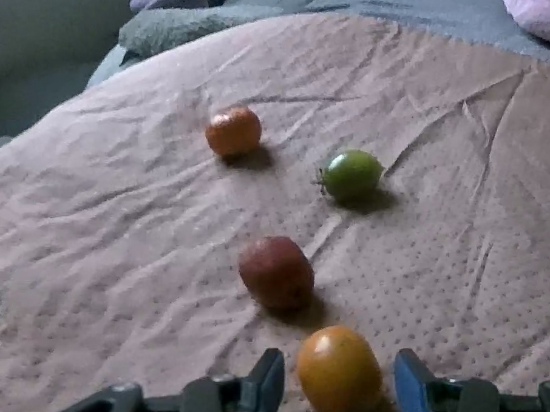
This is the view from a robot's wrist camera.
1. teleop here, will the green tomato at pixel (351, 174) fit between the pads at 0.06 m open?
Yep
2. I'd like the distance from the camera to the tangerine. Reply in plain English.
About 0.298 m from the camera.
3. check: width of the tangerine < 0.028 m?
Nope
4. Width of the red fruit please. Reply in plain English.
Looks like 0.032 m.
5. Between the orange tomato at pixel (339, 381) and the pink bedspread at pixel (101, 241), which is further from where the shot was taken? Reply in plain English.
I think the pink bedspread.
